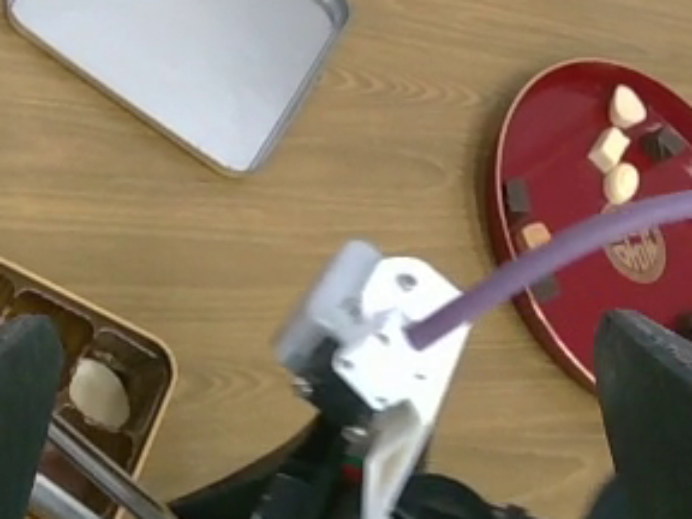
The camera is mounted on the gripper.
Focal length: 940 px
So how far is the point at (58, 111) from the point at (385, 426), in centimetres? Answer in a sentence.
The direct distance between the point at (58, 111) and the point at (385, 426) works out to 36.8 cm.

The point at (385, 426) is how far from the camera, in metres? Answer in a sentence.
In camera coordinates, the point at (385, 426) has a depth of 0.259 m.

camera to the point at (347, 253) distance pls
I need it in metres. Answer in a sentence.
The point at (347, 253) has a depth from the camera of 0.279 m.

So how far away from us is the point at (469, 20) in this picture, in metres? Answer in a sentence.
The point at (469, 20) is at a depth of 0.753 m.

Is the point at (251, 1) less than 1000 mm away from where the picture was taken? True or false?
true

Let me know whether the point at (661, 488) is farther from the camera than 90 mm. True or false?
true

